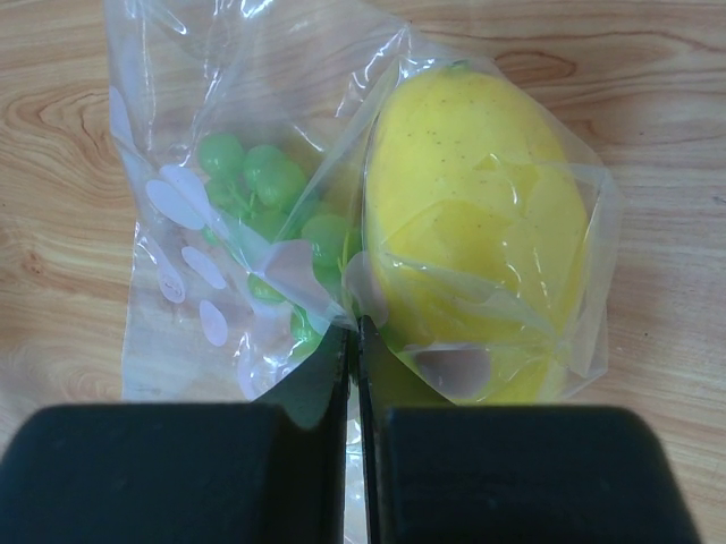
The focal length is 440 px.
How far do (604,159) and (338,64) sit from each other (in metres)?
0.102

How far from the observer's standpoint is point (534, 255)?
137 millimetres

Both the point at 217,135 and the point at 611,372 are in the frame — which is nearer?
the point at 611,372

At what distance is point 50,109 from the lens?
25.1 cm

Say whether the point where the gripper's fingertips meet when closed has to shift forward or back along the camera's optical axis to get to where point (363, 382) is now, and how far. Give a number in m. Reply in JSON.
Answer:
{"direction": "back", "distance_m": 0.058}

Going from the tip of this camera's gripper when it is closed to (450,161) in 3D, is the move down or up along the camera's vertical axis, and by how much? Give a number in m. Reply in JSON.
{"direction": "up", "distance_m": 0.053}

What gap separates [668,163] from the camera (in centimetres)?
13.1

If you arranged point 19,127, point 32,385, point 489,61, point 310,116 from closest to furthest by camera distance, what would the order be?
point 489,61 → point 310,116 → point 19,127 → point 32,385

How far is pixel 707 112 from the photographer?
0.123m

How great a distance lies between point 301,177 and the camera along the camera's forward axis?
0.182 m

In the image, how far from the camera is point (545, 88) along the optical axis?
0.139 meters

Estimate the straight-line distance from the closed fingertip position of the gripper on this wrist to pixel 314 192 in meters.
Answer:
0.062

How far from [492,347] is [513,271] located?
2.7 cm

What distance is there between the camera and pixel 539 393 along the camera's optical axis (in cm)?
15.6

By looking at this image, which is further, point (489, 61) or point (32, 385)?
point (32, 385)

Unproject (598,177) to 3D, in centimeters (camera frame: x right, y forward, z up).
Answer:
(7.6, 13.8, 2.9)

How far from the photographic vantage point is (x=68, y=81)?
0.237m

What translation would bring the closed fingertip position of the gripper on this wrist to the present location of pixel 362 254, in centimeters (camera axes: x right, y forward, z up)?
(0.3, 0.7, 2.6)

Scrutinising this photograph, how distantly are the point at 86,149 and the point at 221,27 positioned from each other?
0.387 feet

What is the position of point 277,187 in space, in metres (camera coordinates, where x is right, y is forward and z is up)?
(-0.034, 0.183, 0.034)

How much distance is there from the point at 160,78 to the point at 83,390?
26.0 centimetres

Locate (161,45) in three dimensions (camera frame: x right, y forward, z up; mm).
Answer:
(-94, 207, 107)

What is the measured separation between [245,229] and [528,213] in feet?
0.379

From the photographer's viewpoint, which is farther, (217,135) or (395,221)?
(217,135)

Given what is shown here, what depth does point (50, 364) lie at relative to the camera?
35.6 centimetres

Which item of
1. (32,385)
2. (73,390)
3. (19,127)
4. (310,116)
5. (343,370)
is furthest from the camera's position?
(32,385)

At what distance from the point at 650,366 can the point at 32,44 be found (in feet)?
1.100
